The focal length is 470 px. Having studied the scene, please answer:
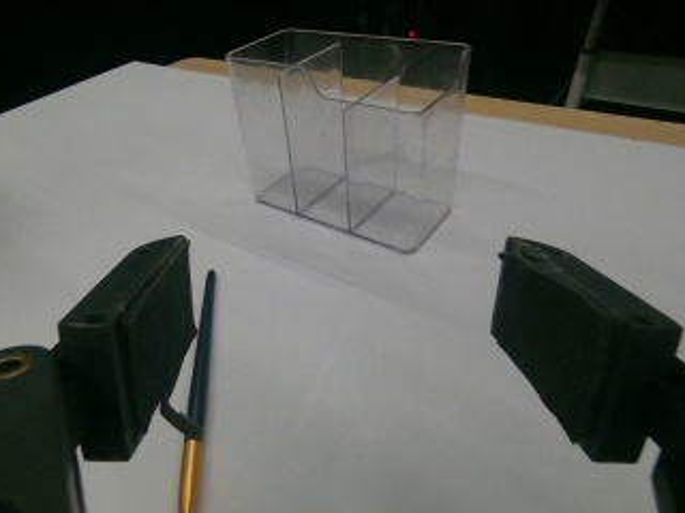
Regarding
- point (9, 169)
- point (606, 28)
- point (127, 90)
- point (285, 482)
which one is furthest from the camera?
point (606, 28)

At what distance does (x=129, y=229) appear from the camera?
30.9cm

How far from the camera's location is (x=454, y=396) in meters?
0.201

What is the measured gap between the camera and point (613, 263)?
260 mm

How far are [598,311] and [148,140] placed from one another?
16.77 inches

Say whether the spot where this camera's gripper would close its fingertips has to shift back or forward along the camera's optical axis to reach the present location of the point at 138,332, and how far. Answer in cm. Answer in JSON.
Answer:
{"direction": "back", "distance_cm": 4.1}

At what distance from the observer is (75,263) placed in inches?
11.11

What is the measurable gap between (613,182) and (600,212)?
0.131 ft

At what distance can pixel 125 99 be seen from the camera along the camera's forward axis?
0.507 m

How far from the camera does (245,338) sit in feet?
0.755

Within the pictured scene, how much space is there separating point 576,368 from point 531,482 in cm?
11.3

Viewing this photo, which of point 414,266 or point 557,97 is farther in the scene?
point 557,97

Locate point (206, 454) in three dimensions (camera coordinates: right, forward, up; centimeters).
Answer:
(-5.5, 18.4, -8.0)

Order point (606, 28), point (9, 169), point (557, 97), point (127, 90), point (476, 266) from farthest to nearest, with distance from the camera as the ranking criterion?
point (557, 97), point (606, 28), point (127, 90), point (9, 169), point (476, 266)

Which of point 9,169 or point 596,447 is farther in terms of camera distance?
point 9,169

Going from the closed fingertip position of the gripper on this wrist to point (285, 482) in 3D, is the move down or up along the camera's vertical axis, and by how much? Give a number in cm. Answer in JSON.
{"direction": "down", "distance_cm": 7.7}

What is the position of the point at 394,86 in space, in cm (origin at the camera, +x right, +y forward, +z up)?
(3.0, 27.3, 9.9)

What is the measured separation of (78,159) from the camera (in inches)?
15.64

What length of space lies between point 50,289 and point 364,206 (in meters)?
0.194

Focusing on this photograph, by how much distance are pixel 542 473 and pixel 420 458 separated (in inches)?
1.71

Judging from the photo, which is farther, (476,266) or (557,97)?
(557,97)

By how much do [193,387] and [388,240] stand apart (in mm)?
135

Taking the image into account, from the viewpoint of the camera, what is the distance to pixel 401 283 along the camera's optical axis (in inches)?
10.09

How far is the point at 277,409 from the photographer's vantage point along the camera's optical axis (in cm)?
19.9

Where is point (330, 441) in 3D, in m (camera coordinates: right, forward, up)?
(-0.005, 0.187, -0.075)

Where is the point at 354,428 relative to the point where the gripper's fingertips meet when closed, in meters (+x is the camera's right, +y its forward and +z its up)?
(0.004, 0.078, -0.062)

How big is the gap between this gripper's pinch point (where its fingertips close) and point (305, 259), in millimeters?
164
